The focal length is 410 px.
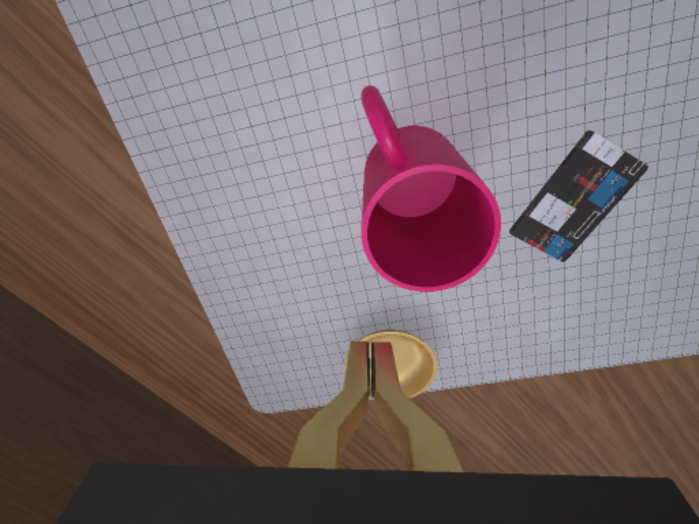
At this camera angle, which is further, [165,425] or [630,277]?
[165,425]

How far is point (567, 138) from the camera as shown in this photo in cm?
27.4

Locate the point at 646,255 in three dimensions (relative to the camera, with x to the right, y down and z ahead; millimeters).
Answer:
(228, -5, 312)

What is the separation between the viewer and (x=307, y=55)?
10.16 inches

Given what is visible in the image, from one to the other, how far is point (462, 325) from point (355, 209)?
0.457ft

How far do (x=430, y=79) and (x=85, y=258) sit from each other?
0.997 feet

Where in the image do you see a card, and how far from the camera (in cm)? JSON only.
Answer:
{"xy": [578, 197], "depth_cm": 29.2}

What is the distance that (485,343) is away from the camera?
357 millimetres

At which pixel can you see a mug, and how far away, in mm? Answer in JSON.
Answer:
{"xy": [425, 208], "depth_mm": 298}

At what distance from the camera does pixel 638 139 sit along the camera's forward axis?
0.894 ft

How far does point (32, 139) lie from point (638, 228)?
44.7 centimetres

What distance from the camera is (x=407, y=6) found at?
0.798ft

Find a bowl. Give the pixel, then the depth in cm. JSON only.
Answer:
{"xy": [407, 360], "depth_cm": 36.6}

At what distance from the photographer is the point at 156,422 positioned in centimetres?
58.3

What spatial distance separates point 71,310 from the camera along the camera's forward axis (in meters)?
0.363

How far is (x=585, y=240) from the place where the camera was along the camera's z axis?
0.308 m

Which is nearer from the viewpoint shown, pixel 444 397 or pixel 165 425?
pixel 444 397

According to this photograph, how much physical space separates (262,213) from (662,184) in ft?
0.945

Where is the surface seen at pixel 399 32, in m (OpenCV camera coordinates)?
(0.031, -0.141, 0.250)

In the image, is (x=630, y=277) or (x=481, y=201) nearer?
(x=481, y=201)
